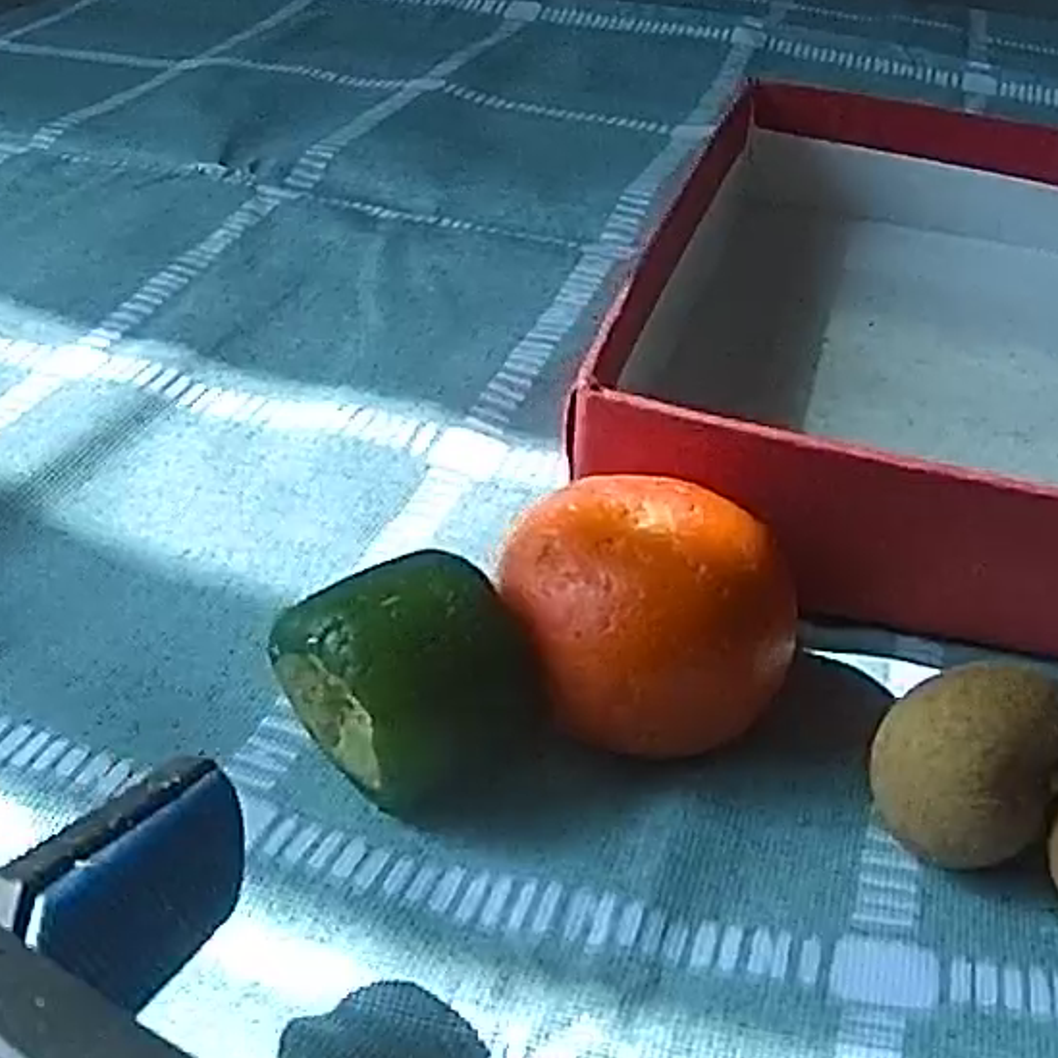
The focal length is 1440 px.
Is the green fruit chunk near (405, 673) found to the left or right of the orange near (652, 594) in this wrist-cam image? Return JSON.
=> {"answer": "left"}
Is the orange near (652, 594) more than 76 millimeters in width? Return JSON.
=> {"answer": false}
